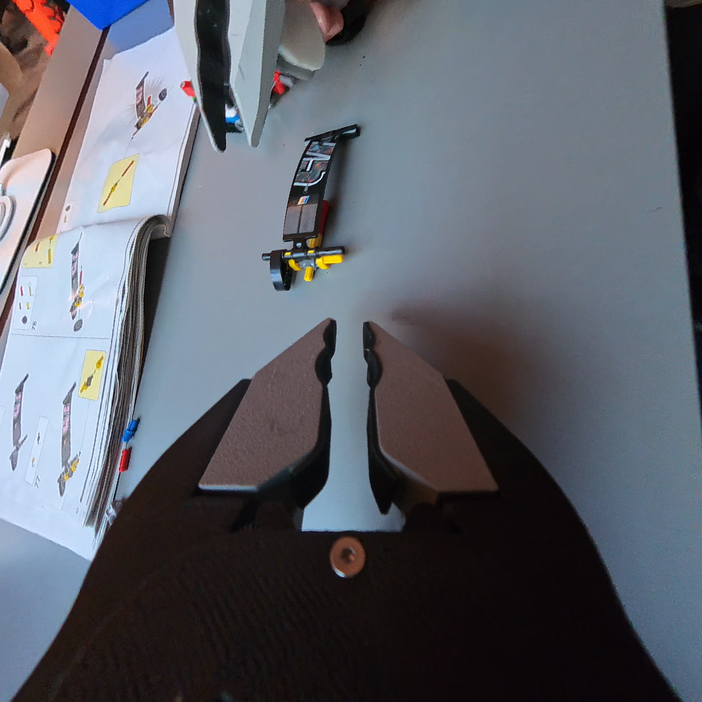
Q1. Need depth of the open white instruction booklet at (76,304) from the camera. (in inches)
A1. Somewhere near 10.5 inches.

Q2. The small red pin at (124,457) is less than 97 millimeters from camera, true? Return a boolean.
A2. false

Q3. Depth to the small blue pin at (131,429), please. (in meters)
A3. Depth: 0.217 meters.

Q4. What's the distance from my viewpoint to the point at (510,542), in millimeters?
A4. Close to 55 millimeters.

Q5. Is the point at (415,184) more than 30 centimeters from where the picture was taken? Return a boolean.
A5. false

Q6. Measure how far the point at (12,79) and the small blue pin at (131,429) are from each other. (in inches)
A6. Approximately 17.6 inches.

